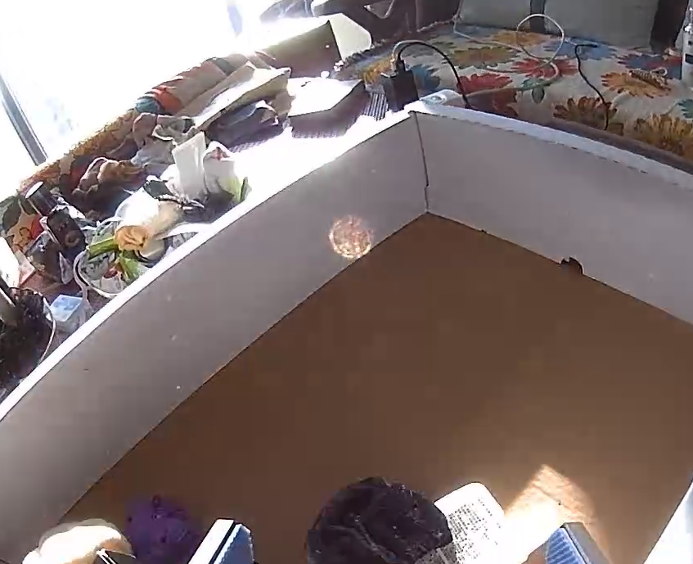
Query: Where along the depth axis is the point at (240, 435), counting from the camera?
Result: around 309 millimetres
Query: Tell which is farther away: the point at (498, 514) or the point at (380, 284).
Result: the point at (380, 284)
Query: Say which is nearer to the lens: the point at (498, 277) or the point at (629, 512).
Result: the point at (629, 512)
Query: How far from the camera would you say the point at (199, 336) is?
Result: around 335 millimetres
